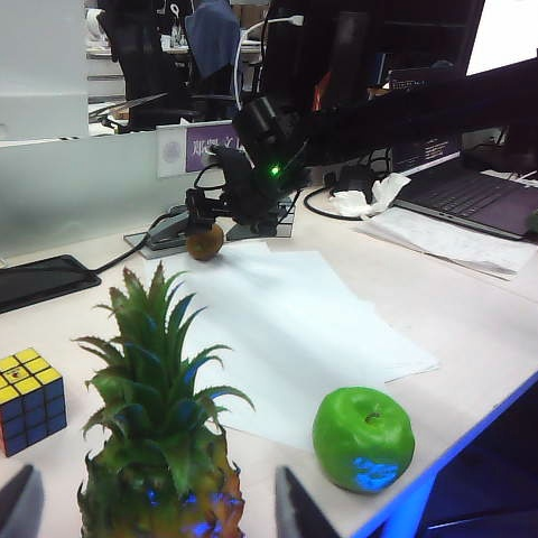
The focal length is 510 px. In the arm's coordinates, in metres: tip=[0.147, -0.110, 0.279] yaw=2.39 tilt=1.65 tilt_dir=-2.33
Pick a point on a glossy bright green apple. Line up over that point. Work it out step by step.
Glossy bright green apple: pixel (363, 438)
Where the gripper would land: below the image
Error right in the image ≈ 0.128 m
Error up in the image ≈ 0.236 m
Image right, in the arm's axes = (cos(yaw), sin(yaw)) = (cos(2.39), sin(2.39)) = (-0.731, 0.683)
Image up, in the arm's axes = (-sin(yaw), cos(yaw)) = (-0.683, -0.731)
Move = error right * image right + error up * image up = 0.128 * (-0.731, 0.683) + 0.236 * (-0.683, -0.731) = (-0.255, -0.085) m
New position = tip + move = (0.147, -0.110) + (-0.255, -0.085) = (-0.108, -0.195) m
Distance to move = sqrt((-0.255)^2 + (-0.085)^2) = 0.269 m
Already lined up (within 0.02 m)? 0.269 >= 0.02, so no
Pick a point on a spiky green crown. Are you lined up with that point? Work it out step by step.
Spiky green crown: pixel (156, 448)
Where the gripper would land: below the image
Error right in the image ≈ -0.018 m
Error up in the image ≈ 0.131 m
Image right, in the arm's axes = (cos(yaw), sin(yaw)) = (cos(2.39), sin(2.39)) = (-0.731, 0.683)
Image up, in the arm's axes = (-sin(yaw), cos(yaw)) = (-0.683, -0.731)
Move = error right * image right + error up * image up = -0.018 * (-0.731, 0.683) + 0.131 * (-0.683, -0.731) = (-0.076, -0.108) m
New position = tip + move = (0.147, -0.110) + (-0.076, -0.108) = (0.071, -0.218) m
Distance to move = sqrt((-0.076)^2 + (-0.108)^2) = 0.132 m
Lined up (within 0.02 m)? 0.132 >= 0.02, so no
